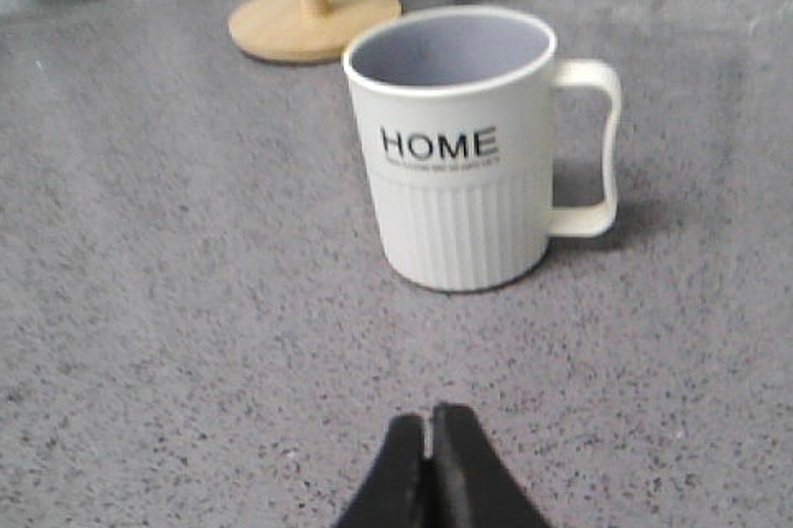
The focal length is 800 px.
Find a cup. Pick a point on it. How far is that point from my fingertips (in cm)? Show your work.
Where the fingertips would meet: at (440, 473), depth: about 11.7 cm
Cup: at (474, 214), depth: about 29.6 cm
Forward = object depth - fingertip depth = 29.6 - 11.7 = 17.9 cm
Right of the fingertips: about 1.4 cm
Down from the fingertips: about -4.7 cm
Straight-line distance = sqrt(forward^2 + right^2 + down^2) = sqrt(17.9^2 + 1.4^2 + (-4.7)^2) = 18.6 cm
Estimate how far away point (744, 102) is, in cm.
42.9
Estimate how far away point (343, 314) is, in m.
0.320
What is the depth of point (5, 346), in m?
0.326
